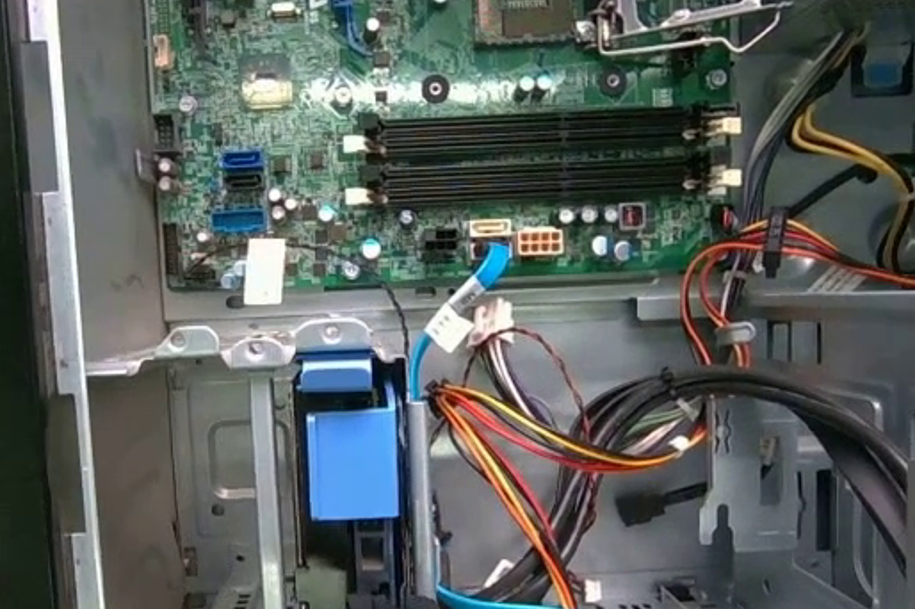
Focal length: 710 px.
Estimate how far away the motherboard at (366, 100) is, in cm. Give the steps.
Actual span: about 24.6 cm
Endpoints: (152, 104), (731, 94)
Apparent span = sqrt((731 - 152)^2 + (104 - 94)^2) = 579 px
Depth = focal length * actual span / apparent span = 710 * 24.6 / 579 = 30.2 cm
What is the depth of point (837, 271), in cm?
26.7
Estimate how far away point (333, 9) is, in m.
0.295
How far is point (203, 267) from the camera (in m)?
0.298
